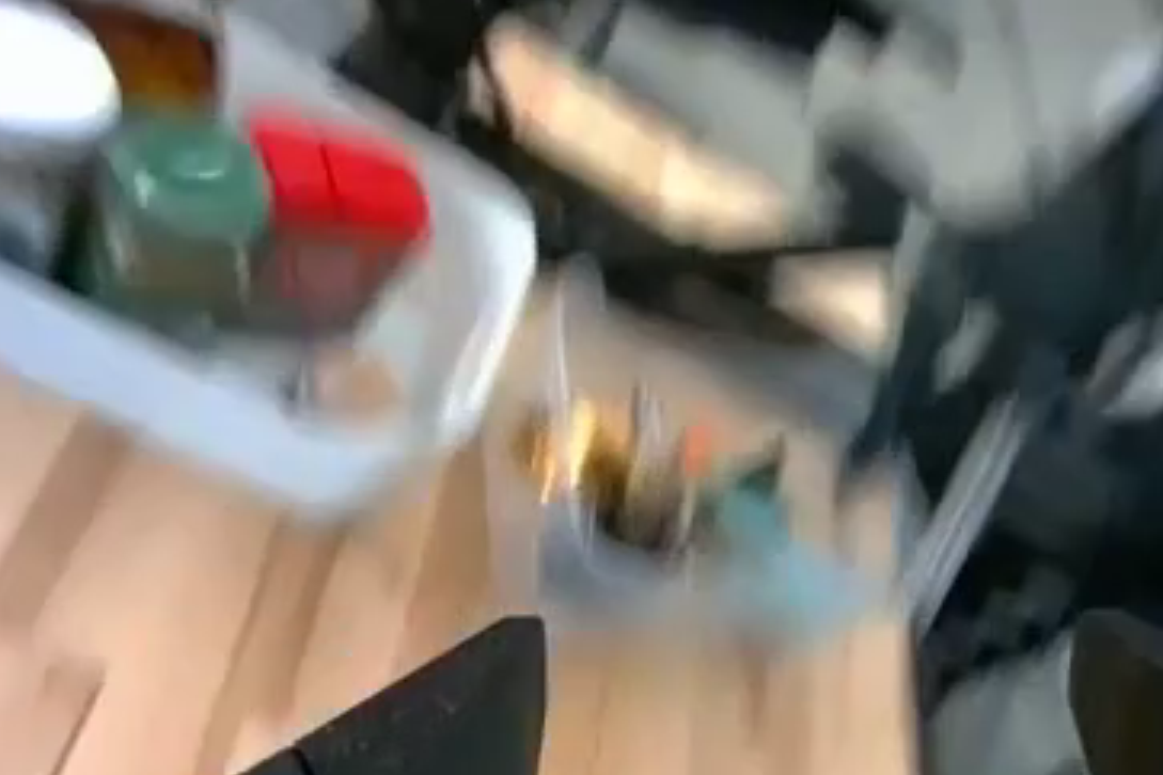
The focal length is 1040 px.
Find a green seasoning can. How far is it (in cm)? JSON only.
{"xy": [181, 222], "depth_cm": 30.2}
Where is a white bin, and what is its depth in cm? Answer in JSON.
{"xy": [193, 401], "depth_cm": 34.6}
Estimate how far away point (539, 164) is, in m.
0.564
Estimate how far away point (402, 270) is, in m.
0.403
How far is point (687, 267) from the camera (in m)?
0.541
